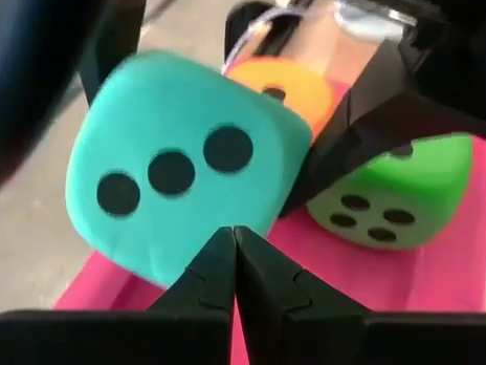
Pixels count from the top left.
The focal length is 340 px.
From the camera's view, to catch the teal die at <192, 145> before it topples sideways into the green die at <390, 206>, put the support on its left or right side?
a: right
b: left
a
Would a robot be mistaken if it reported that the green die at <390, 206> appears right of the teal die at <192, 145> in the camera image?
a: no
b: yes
a
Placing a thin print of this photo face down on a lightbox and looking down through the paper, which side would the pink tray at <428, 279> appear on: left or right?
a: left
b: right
a
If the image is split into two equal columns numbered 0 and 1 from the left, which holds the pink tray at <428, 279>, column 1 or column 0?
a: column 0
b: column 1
b
